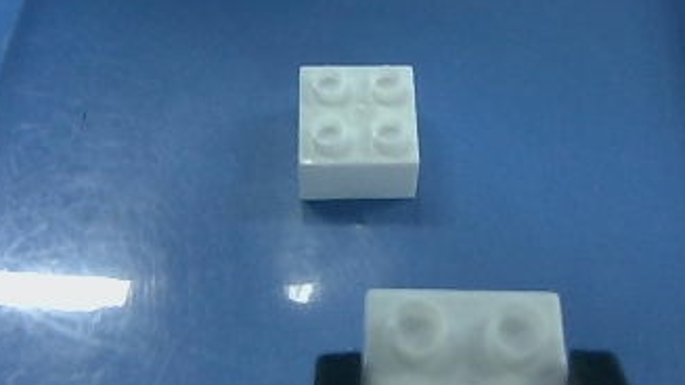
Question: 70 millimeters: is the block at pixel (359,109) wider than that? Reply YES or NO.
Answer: NO

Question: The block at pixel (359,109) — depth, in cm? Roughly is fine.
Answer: 26 centimeters

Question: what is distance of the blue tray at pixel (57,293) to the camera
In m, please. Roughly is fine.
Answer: 0.25 meters

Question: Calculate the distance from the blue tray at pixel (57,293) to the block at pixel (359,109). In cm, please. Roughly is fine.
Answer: 9 centimeters

